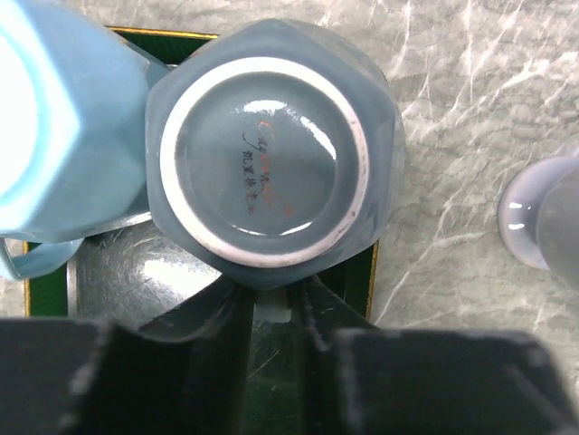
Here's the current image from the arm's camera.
Which one is less deep in the scene, the spot at 298,266 or the spot at 174,258?
A) the spot at 174,258 B) the spot at 298,266
B)
How far off is the light blue mug at pixel 63,109 from whoever took this picture?
A) 12.6 centimetres B) 8.3 centimetres C) 5.4 centimetres D) 3.6 centimetres
B)
Seen from the camera, which is farther off, the grey-blue mug at pixel 272,146 or the dark tray at pixel 109,273?
A) the grey-blue mug B) the dark tray
B)
Is it the spot at 465,316 or the spot at 274,55 that's closer to the camera?
A) the spot at 465,316 B) the spot at 274,55
B)
What's the range from the camera to the spot at 336,88?
A) 5.5 centimetres B) 7.9 centimetres
B)
